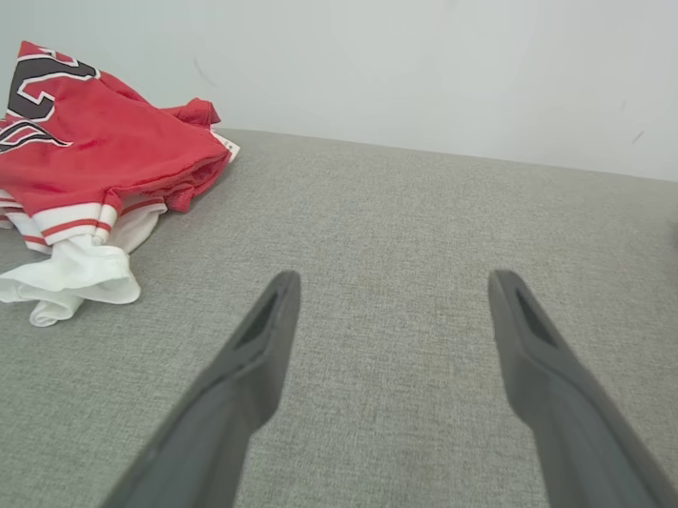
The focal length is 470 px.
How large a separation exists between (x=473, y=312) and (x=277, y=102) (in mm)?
490

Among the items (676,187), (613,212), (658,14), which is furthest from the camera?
(658,14)

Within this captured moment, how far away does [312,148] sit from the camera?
1.490ft

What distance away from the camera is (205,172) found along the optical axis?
35.4 cm

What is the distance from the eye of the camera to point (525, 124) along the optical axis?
588mm

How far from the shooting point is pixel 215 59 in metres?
0.630

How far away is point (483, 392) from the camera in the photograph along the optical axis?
0.204m

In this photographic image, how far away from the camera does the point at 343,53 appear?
59.3cm

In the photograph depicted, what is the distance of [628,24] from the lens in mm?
508

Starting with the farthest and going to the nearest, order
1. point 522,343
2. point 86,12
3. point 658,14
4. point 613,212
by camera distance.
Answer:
point 86,12
point 658,14
point 613,212
point 522,343

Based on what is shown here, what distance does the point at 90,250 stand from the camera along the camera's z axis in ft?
0.840

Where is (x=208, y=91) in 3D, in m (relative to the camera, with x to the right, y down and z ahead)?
(-0.176, -0.222, 0.654)

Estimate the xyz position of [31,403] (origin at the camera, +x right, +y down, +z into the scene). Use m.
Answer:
(-0.135, 0.066, 0.211)

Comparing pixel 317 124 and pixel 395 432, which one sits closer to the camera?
pixel 395 432

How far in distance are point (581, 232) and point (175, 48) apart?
56.3cm

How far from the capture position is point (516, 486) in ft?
0.563

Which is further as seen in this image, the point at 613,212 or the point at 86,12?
the point at 86,12

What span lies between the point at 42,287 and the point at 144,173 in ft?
0.315

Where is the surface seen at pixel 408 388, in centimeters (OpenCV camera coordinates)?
(3.2, 6.2, 20.7)

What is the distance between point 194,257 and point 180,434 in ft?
0.754

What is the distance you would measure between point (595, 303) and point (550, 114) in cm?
41.1

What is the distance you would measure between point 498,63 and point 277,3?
28.2 centimetres
